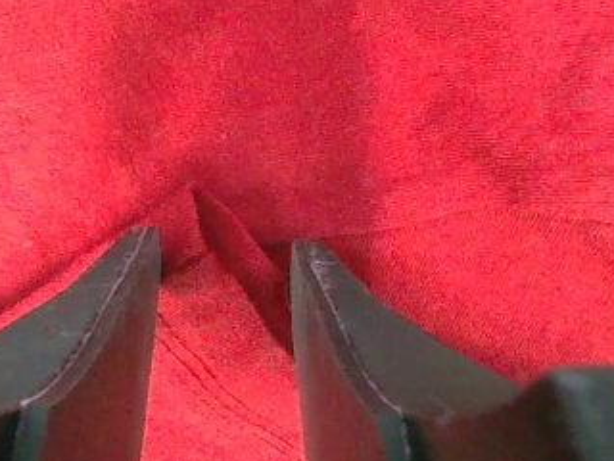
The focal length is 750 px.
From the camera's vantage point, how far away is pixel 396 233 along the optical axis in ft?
0.512

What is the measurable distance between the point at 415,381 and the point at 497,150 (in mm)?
76

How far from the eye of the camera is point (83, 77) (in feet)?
0.459

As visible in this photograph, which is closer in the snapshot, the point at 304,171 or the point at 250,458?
the point at 304,171

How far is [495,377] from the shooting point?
3.27 inches

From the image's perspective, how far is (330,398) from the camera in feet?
0.337

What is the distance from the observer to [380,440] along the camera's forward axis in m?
0.071

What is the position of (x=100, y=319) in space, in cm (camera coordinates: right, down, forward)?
(-2.7, 1.2, 9.8)

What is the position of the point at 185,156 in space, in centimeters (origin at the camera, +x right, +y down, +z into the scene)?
(-2.5, -1.5, 15.1)

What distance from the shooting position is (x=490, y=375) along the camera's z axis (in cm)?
8.4

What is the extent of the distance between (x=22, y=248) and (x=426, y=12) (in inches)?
3.90

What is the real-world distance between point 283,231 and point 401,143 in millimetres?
30

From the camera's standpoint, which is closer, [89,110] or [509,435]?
[509,435]

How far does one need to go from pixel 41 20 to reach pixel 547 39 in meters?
0.093

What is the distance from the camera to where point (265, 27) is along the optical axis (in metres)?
0.139

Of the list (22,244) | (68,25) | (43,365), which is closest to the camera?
(43,365)

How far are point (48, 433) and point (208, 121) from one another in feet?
0.289

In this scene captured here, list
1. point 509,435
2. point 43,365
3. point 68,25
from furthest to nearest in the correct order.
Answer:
point 68,25, point 43,365, point 509,435

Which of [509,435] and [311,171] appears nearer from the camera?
[509,435]

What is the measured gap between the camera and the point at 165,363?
0.534 feet

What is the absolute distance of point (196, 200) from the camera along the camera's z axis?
152mm

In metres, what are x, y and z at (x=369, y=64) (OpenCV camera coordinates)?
(0.012, -0.032, 0.142)

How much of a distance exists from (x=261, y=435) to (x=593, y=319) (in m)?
0.073
